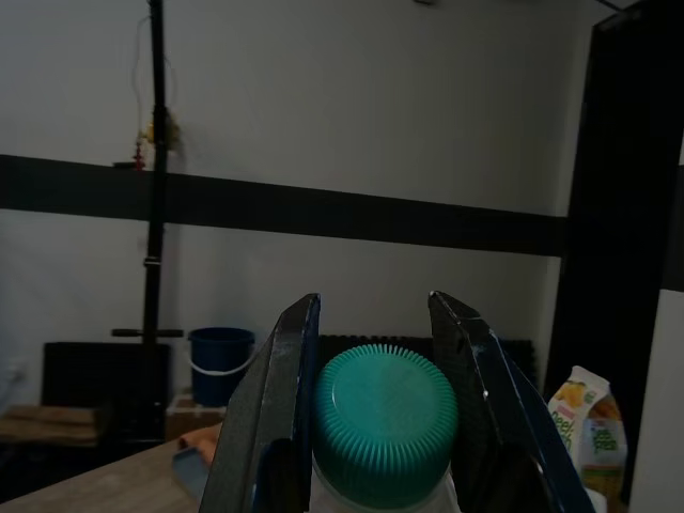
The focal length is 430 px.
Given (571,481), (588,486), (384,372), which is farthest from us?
(588,486)

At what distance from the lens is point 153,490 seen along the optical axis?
1.926ft

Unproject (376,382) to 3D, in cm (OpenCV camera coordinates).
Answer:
(0.7, 2.4, 8.0)

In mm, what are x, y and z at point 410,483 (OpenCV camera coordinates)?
(11, 38, 70)

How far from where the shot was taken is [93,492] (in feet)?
1.865

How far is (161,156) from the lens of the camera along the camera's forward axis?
146.8 centimetres

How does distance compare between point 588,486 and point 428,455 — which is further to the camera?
point 588,486

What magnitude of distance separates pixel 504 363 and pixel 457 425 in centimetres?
1.4

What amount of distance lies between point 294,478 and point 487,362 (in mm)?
38

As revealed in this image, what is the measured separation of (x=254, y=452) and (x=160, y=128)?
1.567m

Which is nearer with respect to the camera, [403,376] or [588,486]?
[403,376]

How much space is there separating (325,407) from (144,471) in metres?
0.685

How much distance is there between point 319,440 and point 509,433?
32mm

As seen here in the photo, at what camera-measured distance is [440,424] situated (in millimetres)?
74

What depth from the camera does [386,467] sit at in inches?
2.73

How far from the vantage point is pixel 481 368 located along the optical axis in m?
0.075

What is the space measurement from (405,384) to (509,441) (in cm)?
2.1

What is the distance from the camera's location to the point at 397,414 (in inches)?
2.95

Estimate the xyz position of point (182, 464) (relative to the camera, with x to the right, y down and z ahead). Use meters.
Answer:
(-0.240, 0.314, 0.633)

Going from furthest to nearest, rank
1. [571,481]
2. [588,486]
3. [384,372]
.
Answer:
[588,486]
[384,372]
[571,481]

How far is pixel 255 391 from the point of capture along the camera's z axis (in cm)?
7.2

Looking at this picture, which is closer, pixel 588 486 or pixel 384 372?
pixel 384 372

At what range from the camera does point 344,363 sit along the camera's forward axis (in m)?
0.084
